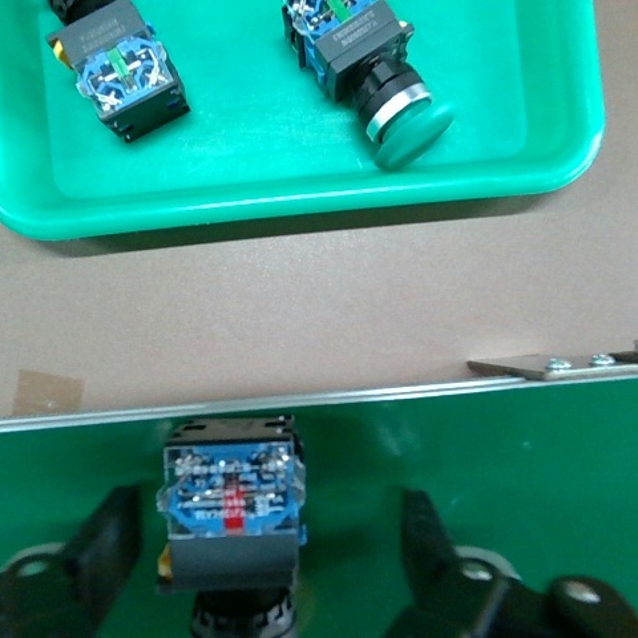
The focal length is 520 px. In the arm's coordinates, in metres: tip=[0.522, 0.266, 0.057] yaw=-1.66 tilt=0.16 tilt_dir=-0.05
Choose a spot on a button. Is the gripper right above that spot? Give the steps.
Button: at (233, 512)
Spot straight below the gripper: (275, 508)
Gap right in the image ≈ -0.007 m
Gap up in the image ≈ 0.011 m
Image right, in the arm's axes = (cos(yaw), sin(yaw)) = (cos(-1.66), sin(-1.66)) = (-0.089, -0.996)
Image up, in the arm's axes = (-sin(yaw), cos(yaw)) = (0.996, -0.089)
Move = gap right × image right + gap up × image up = -0.007 × (-0.089, -0.996) + 0.011 × (0.996, -0.089) = (0.012, 0.006) m
Goal = tip + move = (0.522, 0.266) + (0.012, 0.006) = (0.534, 0.272) m
Distance to move = √(0.012² + 0.006²) = 0.013 m
Lined up (within 0.02 m)? 0.013 < 0.02, so yes
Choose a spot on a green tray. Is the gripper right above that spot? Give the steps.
Green tray: at (279, 201)
Spot straight below the gripper: (275, 508)
Gap right in the image ≈ 0.001 m
Gap up in the image ≈ 0.109 m
Image right, in the arm's axes = (cos(yaw), sin(yaw)) = (cos(-1.66), sin(-1.66)) = (-0.089, -0.996)
Image up, in the arm's axes = (-sin(yaw), cos(yaw)) = (0.996, -0.089)
Move = gap right × image right + gap up × image up = 0.001 × (-0.089, -0.996) + 0.109 × (0.996, -0.089) = (0.108, -0.011) m
Goal = tip + move = (0.522, 0.266) + (0.108, -0.011) = (0.630, 0.255) m
Distance to move = √(0.108² + (-0.011)²) = 0.109 m
Lined up (within 0.02 m)? 0.109 ≥ 0.02, so no
